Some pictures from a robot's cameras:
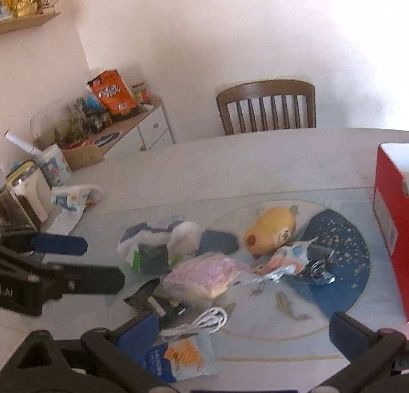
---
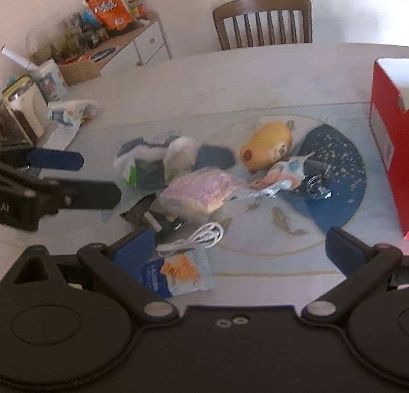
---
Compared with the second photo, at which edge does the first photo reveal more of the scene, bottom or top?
top
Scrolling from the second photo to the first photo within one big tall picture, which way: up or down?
up
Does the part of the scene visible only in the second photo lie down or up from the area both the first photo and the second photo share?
down
